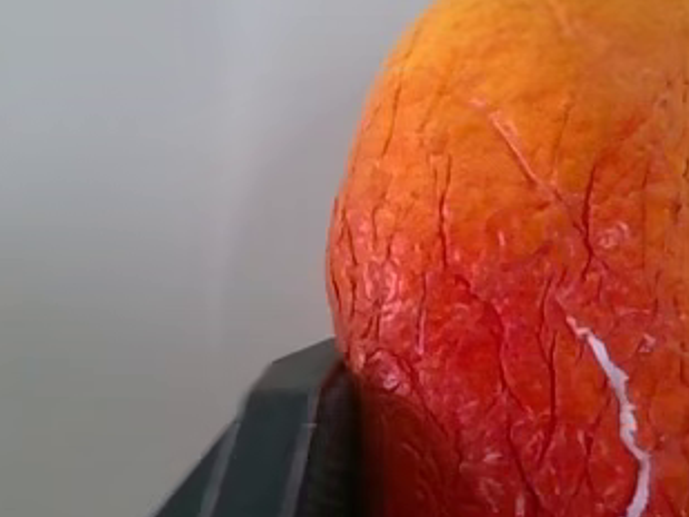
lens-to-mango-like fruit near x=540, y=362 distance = 0.068 m
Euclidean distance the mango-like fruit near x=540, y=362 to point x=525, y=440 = 0.006 m
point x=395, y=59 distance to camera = 0.090 m
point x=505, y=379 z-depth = 0.068 m
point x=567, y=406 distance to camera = 0.066 m
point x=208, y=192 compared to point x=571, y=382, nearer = point x=571, y=382
